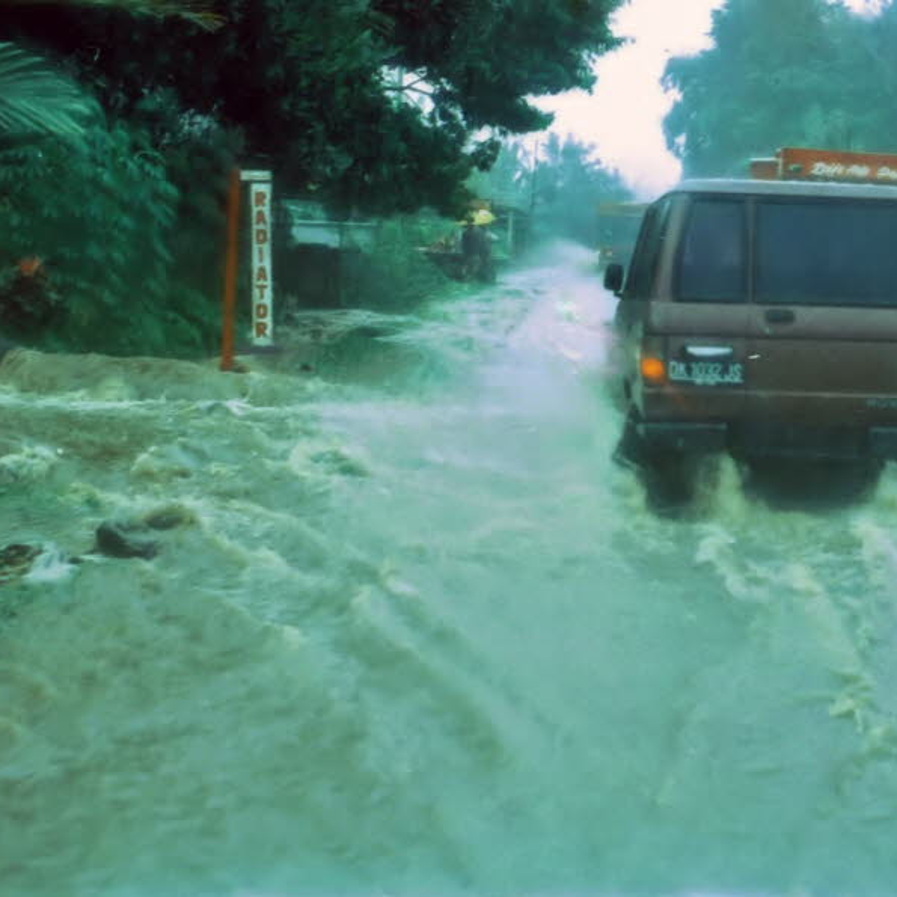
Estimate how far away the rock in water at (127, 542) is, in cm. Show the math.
Opposite edges: (94, 538), (159, 543)
Physical size ~ 33.0 cm
Size in the image = sqrt((159 - 94)**2 + (543 - 538)**2) = 65 px
Focal length ~ 1400 px
Distance = focal length * physical size / size in the image = 1400 * 33.0 / 65 = 710.8 cm
